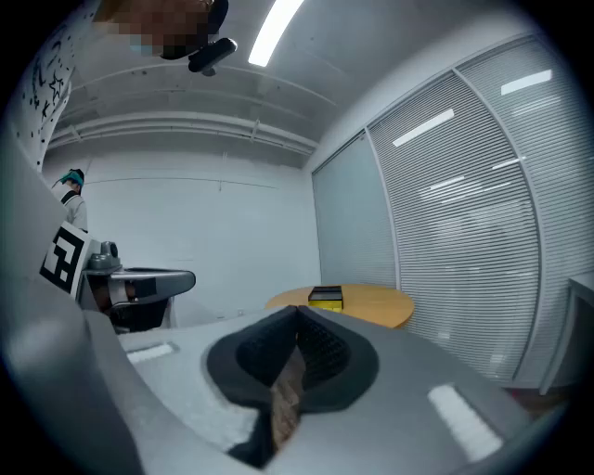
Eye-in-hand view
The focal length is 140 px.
Camera-to-flat yellow-and-black box @ column 325, row 298 range (m)? Round it. -> Around 0.8 m.
Camera distance of the point at column 286, row 259 (m)? Round it. -> Around 2.1 m.
So how far is the flat yellow-and-black box @ column 325, row 298 from the point at column 216, row 315 (m)? Round it. -> Around 1.5 m.
How far does the point at column 216, row 315 lie from the point of view of this shot (m)? Round it. -> Around 1.5 m.
Looking at this photo, what's the depth of the point at column 316, row 303 (m)? Round it. -> Around 0.8 m.
The point at column 279, row 193 to the point at column 347, row 237, how far (m)? Round it. -> Around 1.3 m.
Please tell me the depth of the point at column 303, row 148 as seen from the camera. (Unit: m) Round it. -> Around 2.2 m.
